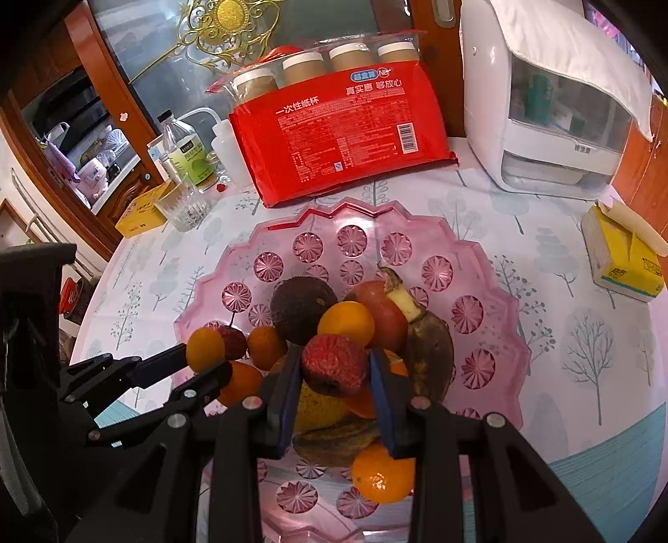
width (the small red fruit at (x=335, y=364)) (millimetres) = 30
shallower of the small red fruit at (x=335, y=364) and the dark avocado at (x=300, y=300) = small red fruit
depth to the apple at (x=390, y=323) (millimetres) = 168
